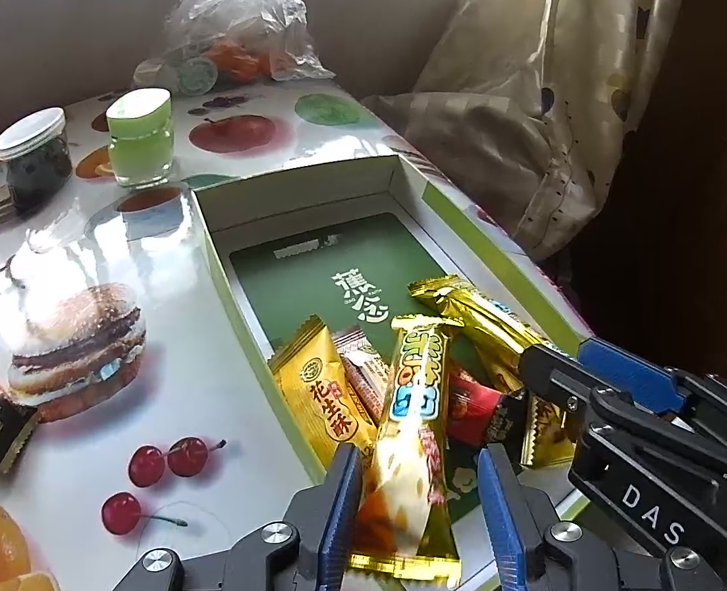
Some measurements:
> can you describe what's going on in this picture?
a gripper is reaching over an open green and white box of wrapped snacks on a table covered with colorful food prints.
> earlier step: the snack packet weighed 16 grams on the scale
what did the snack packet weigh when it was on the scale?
16 grams
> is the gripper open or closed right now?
the gripper is open, with a gap between its blue-padded fingers.
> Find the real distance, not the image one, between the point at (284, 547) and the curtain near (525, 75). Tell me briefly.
Around 70.9 centimetres, point to point.
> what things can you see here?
there's an open box with wrapped snacks, a couple of jars, a plastic bag, a curtain and gripper fingers on a table with food pictures.
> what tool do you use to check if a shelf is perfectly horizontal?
a spirit level
